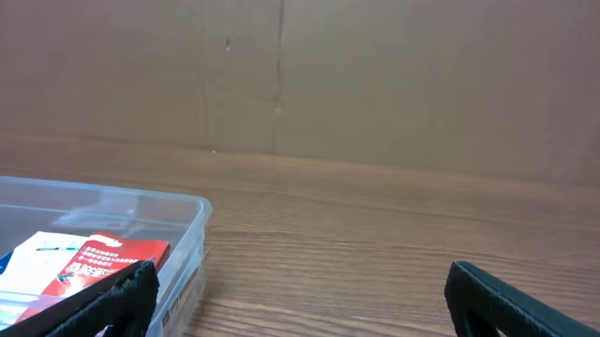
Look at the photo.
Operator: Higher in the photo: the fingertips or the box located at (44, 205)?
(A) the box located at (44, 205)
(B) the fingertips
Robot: A
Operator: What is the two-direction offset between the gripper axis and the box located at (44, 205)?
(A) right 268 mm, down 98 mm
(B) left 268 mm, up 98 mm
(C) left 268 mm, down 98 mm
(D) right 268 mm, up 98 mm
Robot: C
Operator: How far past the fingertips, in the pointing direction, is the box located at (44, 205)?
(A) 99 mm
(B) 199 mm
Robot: B
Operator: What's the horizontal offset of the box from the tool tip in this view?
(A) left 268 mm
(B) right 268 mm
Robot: A
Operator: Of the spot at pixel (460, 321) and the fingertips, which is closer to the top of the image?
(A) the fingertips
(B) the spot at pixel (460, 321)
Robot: A
